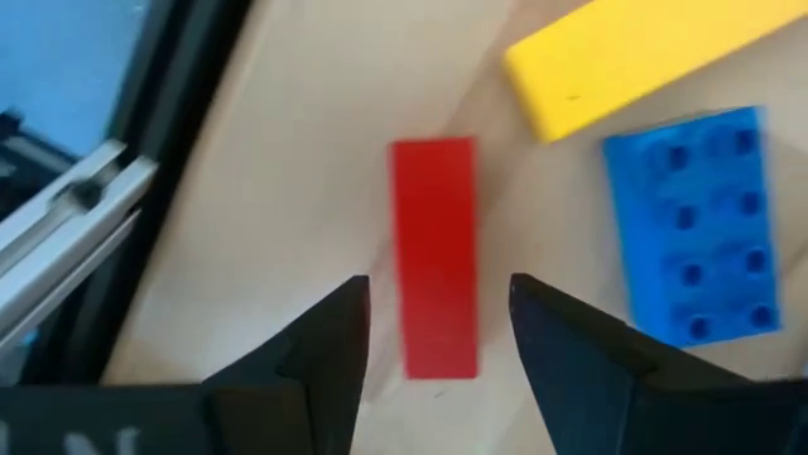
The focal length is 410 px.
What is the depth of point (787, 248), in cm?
12.3
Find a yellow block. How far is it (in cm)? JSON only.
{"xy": [644, 57], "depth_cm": 10.0}
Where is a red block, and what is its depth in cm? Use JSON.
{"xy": [434, 253], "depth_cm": 11.7}
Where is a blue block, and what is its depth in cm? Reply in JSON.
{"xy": [695, 226], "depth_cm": 10.7}
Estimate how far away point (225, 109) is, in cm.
12.8
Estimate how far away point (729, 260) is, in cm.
10.8
